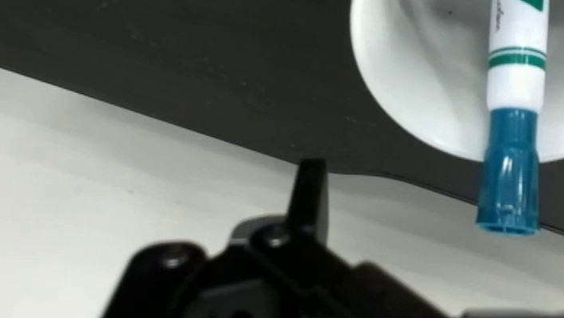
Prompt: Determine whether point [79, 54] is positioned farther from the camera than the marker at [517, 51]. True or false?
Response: true

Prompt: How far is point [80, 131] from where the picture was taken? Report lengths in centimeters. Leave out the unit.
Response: 37.7

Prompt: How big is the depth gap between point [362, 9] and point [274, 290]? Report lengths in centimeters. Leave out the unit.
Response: 2.6

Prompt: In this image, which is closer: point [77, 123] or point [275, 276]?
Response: point [275, 276]

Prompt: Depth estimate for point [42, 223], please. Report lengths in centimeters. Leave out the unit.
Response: 41.9

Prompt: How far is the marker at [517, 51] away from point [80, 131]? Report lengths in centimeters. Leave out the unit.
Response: 28.7

